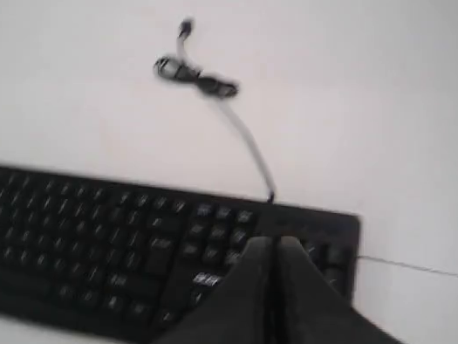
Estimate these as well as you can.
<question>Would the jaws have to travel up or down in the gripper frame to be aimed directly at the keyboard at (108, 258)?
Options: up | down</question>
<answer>down</answer>
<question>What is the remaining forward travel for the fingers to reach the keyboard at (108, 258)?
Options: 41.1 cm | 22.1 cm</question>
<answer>22.1 cm</answer>
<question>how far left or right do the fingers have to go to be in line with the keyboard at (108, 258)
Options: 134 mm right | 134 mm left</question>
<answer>134 mm left</answer>
